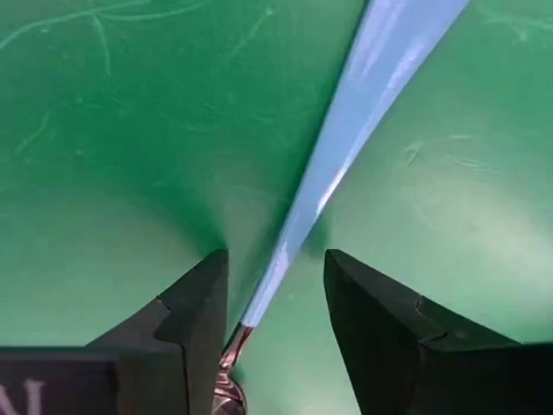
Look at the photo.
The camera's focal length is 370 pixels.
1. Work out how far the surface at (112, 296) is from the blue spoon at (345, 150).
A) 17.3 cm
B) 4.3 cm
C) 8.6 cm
C
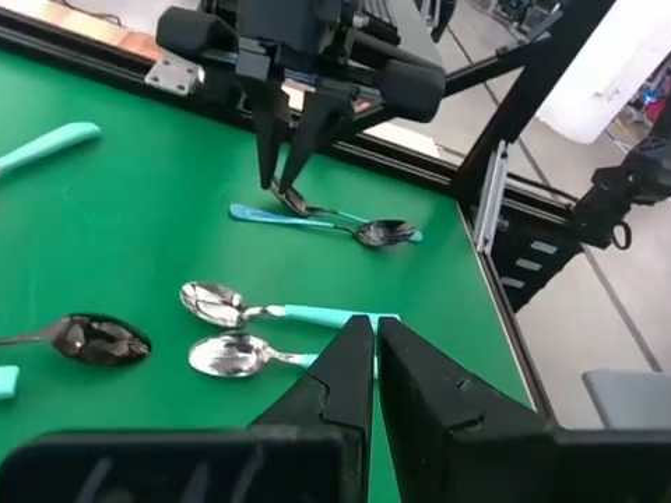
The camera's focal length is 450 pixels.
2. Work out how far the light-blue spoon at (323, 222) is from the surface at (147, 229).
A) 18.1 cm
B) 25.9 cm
A
